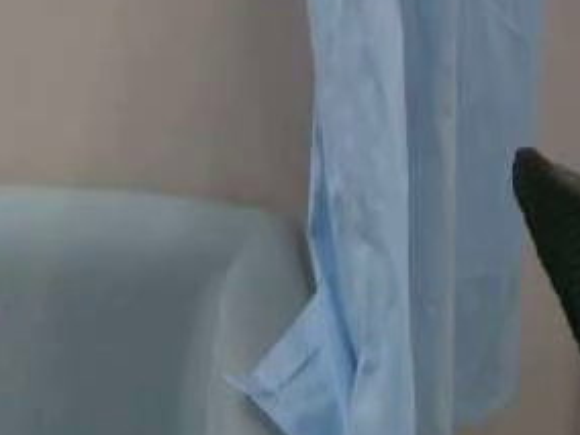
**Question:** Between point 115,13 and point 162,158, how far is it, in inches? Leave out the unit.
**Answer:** 5.3

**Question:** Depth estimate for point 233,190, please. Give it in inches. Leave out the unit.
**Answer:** 30.8

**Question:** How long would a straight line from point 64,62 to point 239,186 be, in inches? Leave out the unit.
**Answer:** 9.0

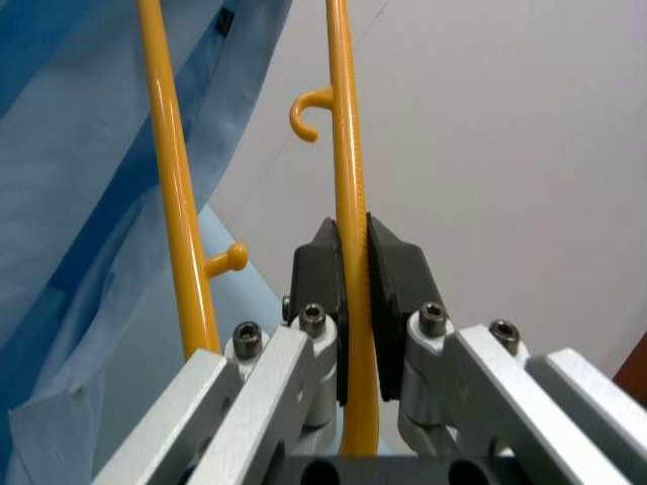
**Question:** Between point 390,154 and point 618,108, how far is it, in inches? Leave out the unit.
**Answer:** 17.8

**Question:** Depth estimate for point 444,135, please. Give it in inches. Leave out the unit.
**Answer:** 26.9

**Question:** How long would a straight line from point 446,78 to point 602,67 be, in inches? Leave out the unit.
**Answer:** 12.0

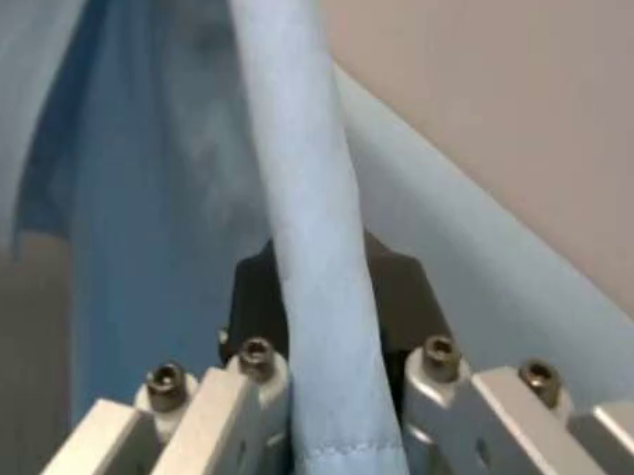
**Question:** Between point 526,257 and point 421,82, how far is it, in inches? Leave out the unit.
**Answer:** 10.8

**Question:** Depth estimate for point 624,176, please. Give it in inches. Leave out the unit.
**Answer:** 22.6

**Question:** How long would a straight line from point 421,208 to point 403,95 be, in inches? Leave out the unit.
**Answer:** 6.8

